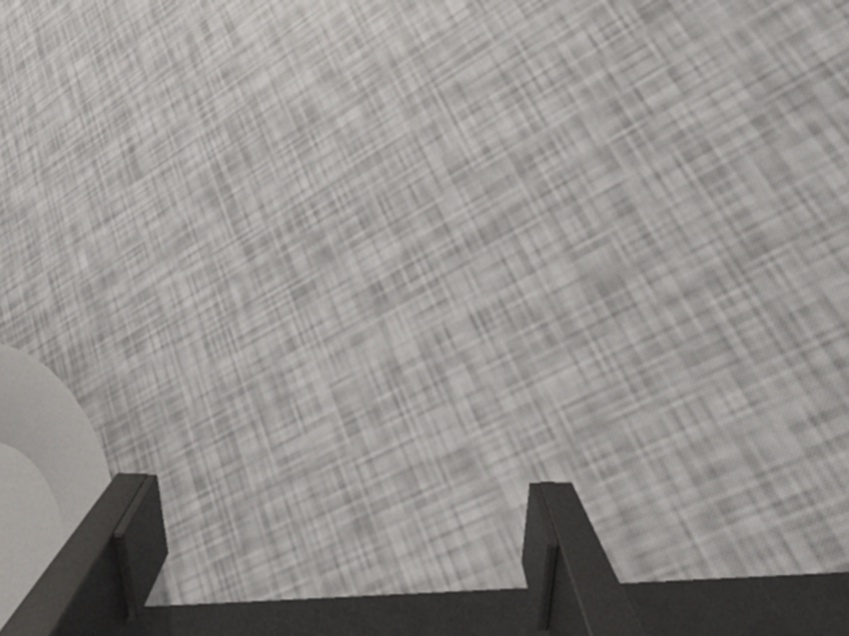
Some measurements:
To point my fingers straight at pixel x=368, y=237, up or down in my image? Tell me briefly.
I'd say up.
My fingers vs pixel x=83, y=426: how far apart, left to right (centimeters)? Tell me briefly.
From here, 9.1 centimetres to the left.
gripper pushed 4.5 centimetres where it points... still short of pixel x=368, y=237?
Yes
